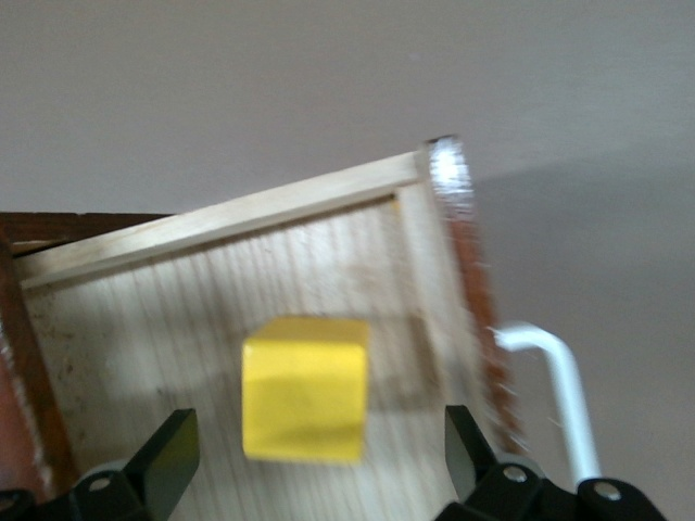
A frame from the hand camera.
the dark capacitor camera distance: Not in frame.
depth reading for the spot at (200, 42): 329 mm.
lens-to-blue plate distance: Not visible.
